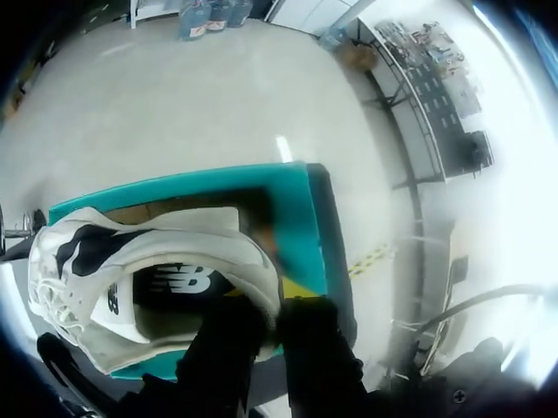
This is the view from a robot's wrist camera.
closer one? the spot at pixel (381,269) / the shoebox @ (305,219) shoebox @ (305,219)
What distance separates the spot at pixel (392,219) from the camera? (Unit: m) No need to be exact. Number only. 1.85
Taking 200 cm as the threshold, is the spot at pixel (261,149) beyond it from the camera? No
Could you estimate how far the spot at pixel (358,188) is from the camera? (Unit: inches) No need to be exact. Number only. 64
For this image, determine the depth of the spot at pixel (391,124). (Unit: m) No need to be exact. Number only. 2.06
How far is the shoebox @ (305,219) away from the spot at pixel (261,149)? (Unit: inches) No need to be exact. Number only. 42
